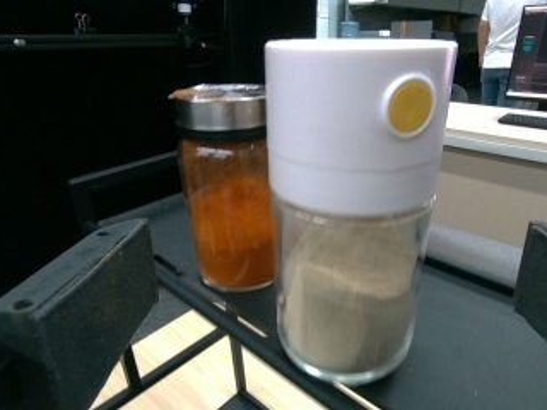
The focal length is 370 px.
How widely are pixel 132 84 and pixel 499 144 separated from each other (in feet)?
4.262

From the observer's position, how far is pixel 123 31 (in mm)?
1239

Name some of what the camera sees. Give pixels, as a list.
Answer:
- metal lid [223, 111]
- yellow button [411, 106]

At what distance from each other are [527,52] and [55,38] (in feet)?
5.919

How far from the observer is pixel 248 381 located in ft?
1.670

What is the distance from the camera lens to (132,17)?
1.247 meters

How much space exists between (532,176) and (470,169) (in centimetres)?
20.4

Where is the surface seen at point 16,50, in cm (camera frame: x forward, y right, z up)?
(106.1, -70.1, 42.4)

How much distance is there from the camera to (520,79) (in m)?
1.590

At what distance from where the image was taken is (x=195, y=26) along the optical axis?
1357 mm

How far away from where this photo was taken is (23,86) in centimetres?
109.3

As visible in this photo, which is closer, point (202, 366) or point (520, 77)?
point (202, 366)

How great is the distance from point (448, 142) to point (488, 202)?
0.903 feet

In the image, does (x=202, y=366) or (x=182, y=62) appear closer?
(x=202, y=366)

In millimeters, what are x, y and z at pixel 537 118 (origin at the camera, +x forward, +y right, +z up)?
(1436, 1079, 353)

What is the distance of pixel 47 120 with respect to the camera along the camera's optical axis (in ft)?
3.777

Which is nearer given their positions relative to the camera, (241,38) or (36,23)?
(36,23)

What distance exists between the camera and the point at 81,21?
114.8cm
